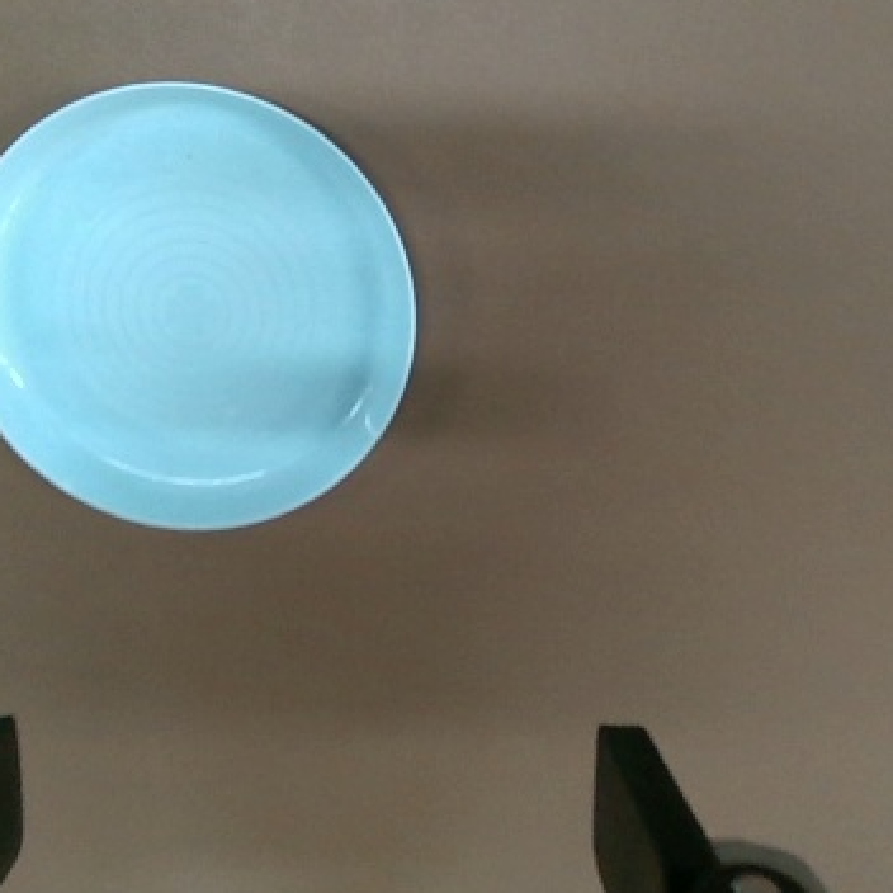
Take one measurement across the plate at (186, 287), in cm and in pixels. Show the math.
Actual size: about 18.5 cm
Edges: (183, 84), (183, 528)
Size in the image = 528 - 84 = 444 px
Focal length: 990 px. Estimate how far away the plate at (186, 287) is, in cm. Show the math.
Distance from the camera = focal length * actual size / size in the image = 990 * 18.5 / 444 = 41.2 cm
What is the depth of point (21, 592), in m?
0.455
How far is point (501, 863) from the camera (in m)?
0.514
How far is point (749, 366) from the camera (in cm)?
42.1
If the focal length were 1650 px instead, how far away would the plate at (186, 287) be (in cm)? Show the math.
Distance from the camera = focal length * actual size / size in the image = 1650 * 18.5 / 444 = 68.8 cm
